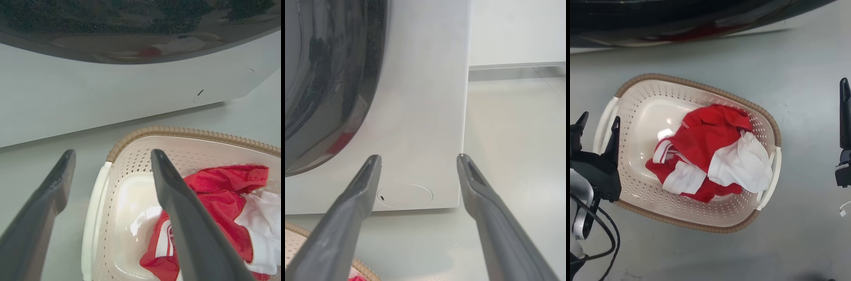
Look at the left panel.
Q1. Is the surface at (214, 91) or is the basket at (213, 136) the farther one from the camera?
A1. the surface at (214, 91)

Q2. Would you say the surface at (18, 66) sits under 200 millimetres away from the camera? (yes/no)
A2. yes

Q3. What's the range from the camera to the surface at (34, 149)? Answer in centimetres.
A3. 32.3 centimetres

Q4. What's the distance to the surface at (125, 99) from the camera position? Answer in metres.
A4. 0.279 metres

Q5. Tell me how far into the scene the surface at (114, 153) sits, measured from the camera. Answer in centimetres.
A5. 20.9 centimetres

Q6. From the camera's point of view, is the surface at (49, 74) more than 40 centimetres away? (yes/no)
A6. no

